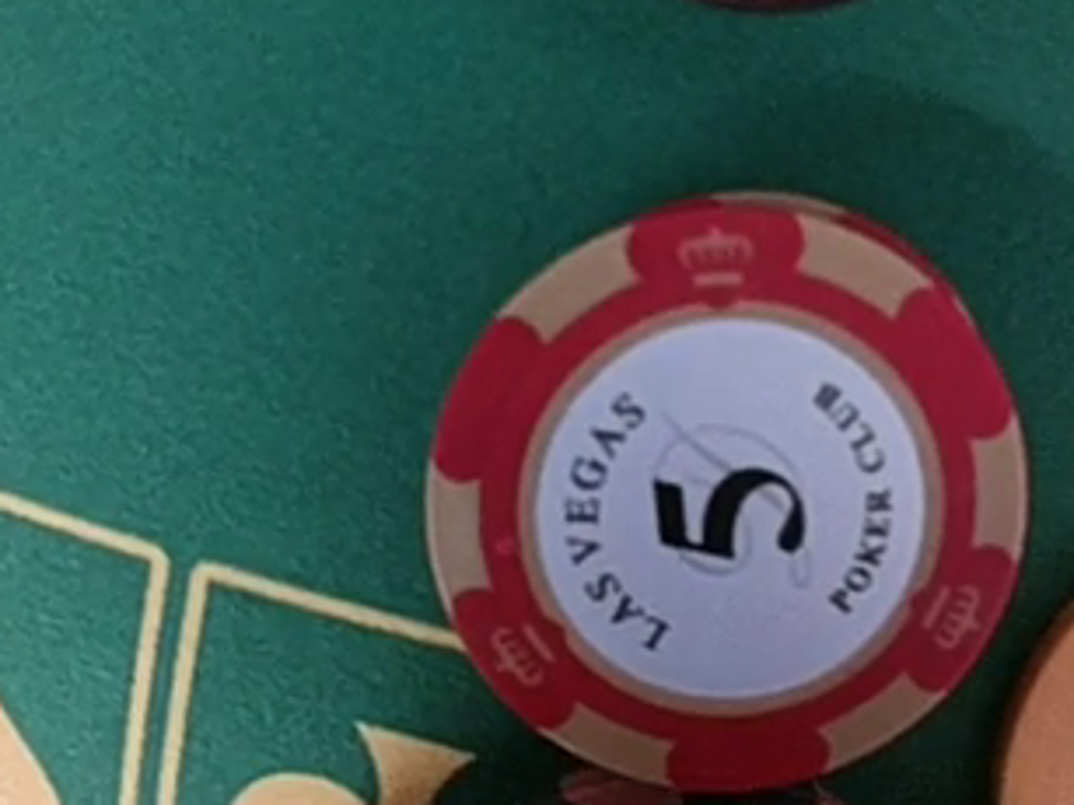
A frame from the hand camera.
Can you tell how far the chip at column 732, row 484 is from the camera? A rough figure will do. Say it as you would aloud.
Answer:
Three inches
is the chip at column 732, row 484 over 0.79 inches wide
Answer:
Yes
